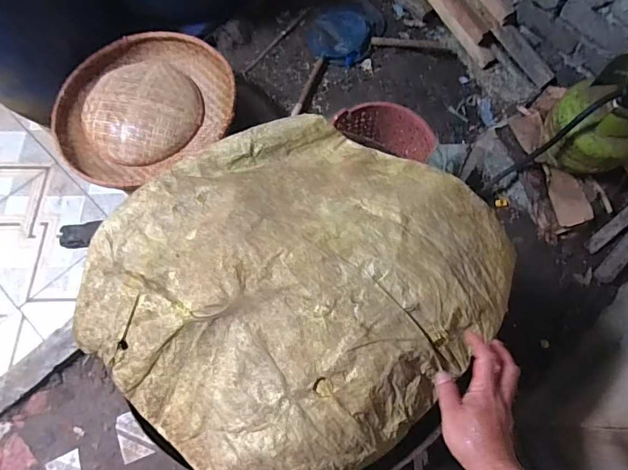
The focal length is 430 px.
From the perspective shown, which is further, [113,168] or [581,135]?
[113,168]

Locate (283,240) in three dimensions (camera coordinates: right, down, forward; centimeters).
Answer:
(-4.0, 0.8, 58.3)

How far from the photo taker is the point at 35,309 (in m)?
1.46

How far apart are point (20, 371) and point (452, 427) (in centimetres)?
125.8

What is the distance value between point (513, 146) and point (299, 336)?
1.12 m

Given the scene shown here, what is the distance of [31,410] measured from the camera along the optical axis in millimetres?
1197

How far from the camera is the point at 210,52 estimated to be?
1.39 metres

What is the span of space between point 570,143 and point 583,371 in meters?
0.65

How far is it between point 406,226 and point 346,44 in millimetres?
1213

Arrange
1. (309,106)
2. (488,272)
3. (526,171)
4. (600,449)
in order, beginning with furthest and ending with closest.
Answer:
(309,106), (526,171), (600,449), (488,272)

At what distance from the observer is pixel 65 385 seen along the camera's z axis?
1222mm

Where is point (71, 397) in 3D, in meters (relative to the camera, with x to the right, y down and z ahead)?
(-0.682, 0.463, 1.217)

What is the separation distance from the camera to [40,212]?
5.257 ft

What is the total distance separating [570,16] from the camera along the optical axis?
4.258 ft

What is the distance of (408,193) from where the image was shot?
2.113ft

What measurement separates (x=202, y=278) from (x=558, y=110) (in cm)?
115.4

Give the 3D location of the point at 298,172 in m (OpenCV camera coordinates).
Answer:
(-0.023, -0.099, 0.703)

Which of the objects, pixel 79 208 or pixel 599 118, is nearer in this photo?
pixel 599 118

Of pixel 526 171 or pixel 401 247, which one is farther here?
pixel 526 171

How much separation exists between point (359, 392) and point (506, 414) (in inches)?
6.71

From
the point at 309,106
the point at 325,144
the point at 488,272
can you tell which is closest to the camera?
the point at 488,272

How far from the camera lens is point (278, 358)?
0.54m

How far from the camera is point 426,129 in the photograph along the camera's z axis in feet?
3.95
